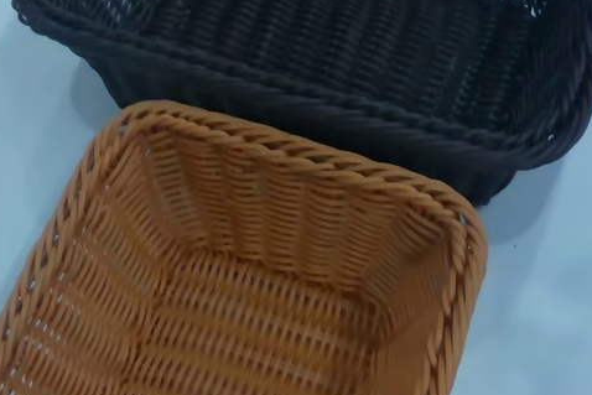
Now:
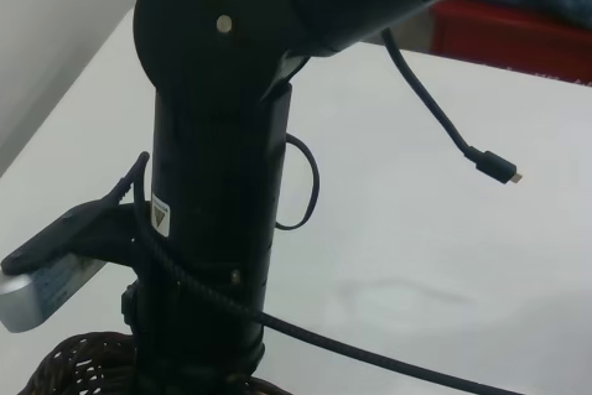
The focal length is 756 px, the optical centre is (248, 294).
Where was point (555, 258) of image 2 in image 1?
out of view
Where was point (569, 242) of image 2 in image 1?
out of view
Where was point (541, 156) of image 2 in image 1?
out of view
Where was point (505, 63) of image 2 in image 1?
out of view
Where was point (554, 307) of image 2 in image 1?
out of view
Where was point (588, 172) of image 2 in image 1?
out of view
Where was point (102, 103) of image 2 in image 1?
out of view
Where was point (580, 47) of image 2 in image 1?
out of view
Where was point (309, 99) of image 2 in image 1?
out of view
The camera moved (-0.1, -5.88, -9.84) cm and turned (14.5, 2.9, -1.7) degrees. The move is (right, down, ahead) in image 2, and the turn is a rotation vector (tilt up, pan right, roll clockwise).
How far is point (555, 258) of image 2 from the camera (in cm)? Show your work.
In image 1: out of view, so can't triangulate
Depth ~ 68.3 cm
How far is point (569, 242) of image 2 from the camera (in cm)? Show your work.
In image 1: out of view, so can't triangulate
Depth ~ 69.3 cm
